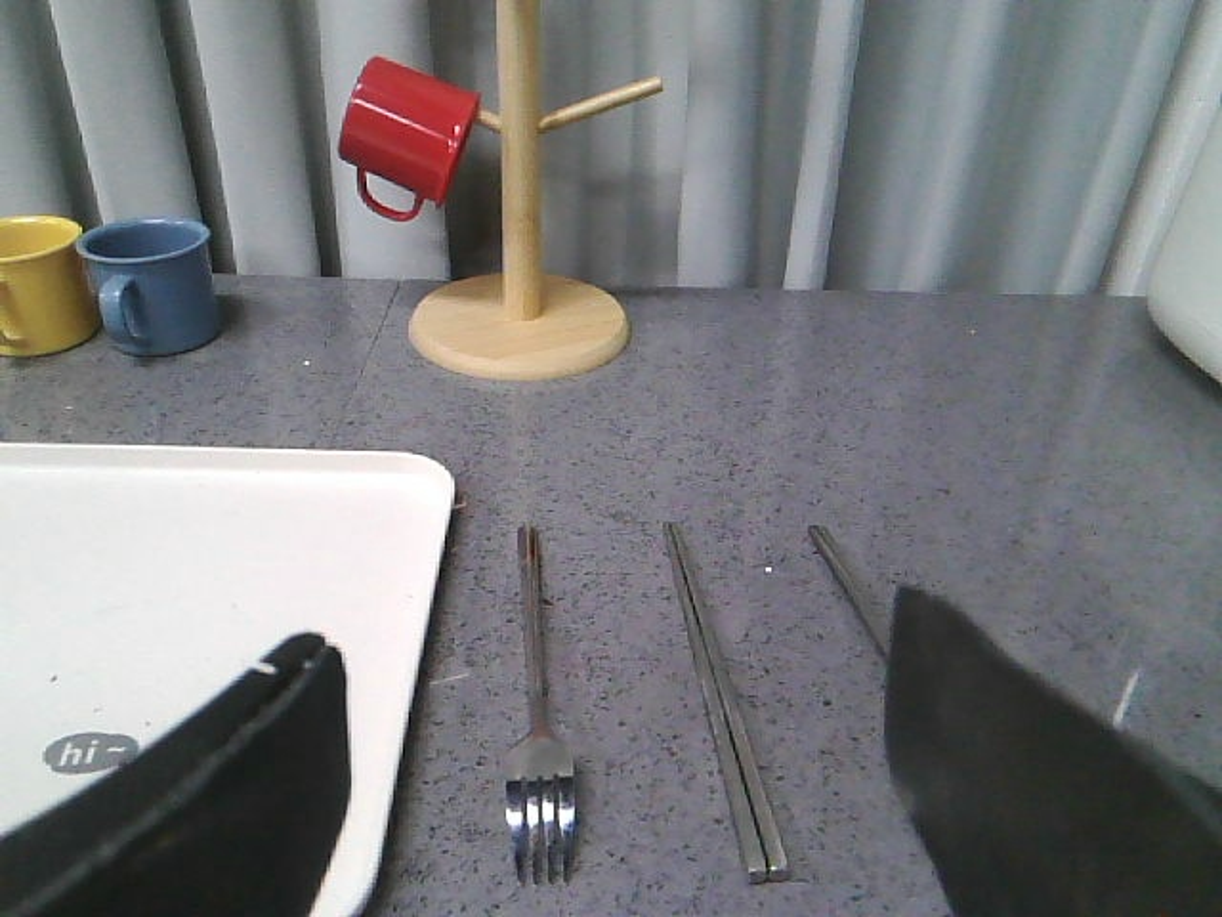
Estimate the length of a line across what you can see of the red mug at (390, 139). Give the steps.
Physical span: about 6.8 cm
Endpoints: (345, 122), (457, 165)
Span in the image = sqrt((457 - 345)^2 + (165 - 122)^2) = 120 px
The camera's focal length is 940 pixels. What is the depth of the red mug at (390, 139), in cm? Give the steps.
Depth = focal length * physical span / span in the image = 940 * 6.8 / 120 = 53.3 cm
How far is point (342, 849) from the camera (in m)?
0.314
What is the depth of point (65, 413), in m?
0.535
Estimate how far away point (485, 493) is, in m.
0.486
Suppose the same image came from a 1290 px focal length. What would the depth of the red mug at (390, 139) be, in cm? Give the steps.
Depth = focal length * physical span / span in the image = 1290 * 6.8 / 120 = 73.1 cm
